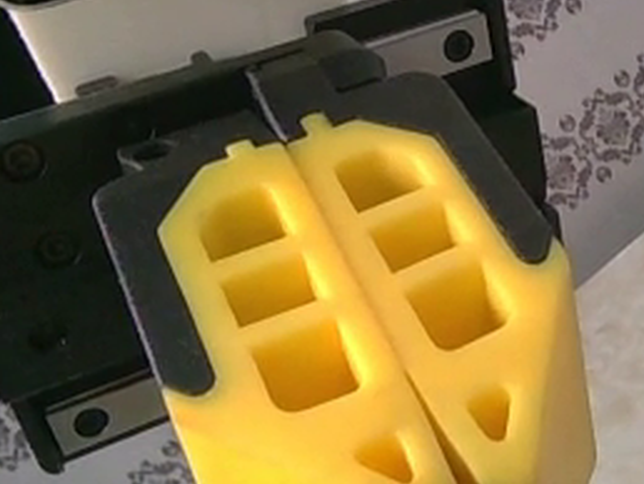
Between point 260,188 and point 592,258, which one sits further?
point 592,258

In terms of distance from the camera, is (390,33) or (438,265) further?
(390,33)

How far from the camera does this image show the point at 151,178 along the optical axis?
13.7 centimetres

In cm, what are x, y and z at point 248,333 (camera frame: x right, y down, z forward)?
(-0.8, 1.0, 11.8)

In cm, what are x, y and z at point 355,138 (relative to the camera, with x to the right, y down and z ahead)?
(0.5, -1.4, 13.6)

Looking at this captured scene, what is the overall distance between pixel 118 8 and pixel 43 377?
0.060 metres

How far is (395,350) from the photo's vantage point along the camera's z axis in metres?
0.113

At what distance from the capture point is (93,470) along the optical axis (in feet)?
2.680

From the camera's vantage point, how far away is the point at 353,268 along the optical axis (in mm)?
122

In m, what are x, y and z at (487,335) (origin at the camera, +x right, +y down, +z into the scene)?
(0.019, 0.011, 0.113)

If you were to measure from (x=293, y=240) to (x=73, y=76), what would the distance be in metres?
0.056

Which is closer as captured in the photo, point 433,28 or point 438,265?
point 438,265

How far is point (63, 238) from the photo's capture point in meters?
0.155

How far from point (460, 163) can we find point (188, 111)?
46 millimetres

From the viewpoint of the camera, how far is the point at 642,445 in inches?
23.21

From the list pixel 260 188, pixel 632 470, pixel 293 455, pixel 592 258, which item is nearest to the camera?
pixel 293 455

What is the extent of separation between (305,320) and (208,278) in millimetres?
14

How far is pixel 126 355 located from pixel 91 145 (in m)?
0.038

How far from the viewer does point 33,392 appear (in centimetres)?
16.7

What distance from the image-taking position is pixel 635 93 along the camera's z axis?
31.44 inches

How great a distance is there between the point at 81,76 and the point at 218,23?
0.076 ft

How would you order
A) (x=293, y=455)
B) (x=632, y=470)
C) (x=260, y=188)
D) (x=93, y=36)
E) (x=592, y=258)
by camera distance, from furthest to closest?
(x=592, y=258) > (x=632, y=470) > (x=93, y=36) > (x=260, y=188) > (x=293, y=455)

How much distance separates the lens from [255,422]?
11.0cm
